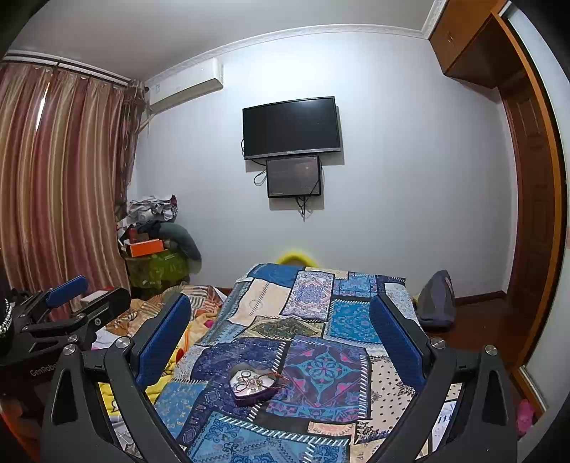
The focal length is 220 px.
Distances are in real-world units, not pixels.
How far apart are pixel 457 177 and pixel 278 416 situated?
1.900 m

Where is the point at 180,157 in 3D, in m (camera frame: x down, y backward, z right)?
(-0.744, -1.859, -0.926)

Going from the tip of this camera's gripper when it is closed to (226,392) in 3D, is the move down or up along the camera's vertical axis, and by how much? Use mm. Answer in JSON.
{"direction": "down", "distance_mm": 288}

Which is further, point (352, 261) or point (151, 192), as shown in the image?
point (151, 192)

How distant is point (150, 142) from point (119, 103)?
63.9 cm

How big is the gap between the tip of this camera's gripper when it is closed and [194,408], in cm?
39.2

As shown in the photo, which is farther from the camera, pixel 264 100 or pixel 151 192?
pixel 151 192

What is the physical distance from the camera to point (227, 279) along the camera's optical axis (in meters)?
1.934

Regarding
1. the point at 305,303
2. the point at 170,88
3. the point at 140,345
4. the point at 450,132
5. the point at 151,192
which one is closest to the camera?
the point at 140,345

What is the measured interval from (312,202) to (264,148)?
0.553 meters

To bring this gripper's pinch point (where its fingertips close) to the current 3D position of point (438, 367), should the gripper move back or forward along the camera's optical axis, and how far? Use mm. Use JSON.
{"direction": "back", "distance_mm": 73}

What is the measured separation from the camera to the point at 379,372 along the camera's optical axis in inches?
14.72

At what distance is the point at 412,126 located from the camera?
131.2cm

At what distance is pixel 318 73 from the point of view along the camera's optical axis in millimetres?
1420

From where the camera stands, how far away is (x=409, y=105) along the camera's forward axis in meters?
1.280

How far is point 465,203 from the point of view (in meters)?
1.281

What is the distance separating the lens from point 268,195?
5.354 feet

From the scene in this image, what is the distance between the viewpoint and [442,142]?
1258mm

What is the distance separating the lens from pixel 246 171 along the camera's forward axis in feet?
5.638

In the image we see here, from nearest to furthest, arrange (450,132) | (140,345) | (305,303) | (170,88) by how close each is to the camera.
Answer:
(140,345) < (305,303) < (450,132) < (170,88)

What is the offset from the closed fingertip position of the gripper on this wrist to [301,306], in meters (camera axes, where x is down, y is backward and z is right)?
(0.236, -0.683, 0.090)

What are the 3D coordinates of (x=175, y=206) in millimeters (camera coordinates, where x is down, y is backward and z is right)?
(-273, -1906, -971)

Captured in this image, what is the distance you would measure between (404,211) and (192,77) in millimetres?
2163

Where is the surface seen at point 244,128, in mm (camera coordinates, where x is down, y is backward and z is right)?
(-852, -1588, -266)

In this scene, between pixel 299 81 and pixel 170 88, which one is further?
pixel 170 88

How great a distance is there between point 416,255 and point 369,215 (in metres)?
0.510

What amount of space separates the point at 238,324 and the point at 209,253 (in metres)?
1.359
